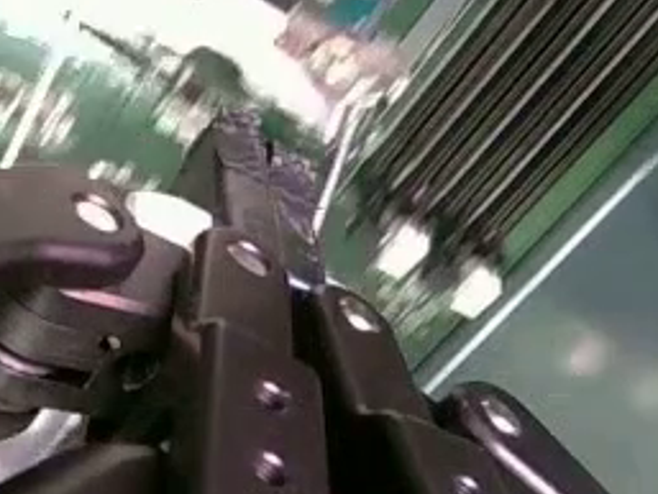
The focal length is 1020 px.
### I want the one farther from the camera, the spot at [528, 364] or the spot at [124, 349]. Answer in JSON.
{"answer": "spot at [528, 364]"}

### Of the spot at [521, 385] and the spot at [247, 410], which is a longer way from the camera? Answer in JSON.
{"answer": "spot at [521, 385]"}

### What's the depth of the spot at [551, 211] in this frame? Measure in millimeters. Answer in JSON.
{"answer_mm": 242}

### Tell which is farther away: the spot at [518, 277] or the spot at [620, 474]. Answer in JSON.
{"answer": "spot at [518, 277]"}

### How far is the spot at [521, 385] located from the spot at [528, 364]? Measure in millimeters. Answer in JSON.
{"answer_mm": 5}

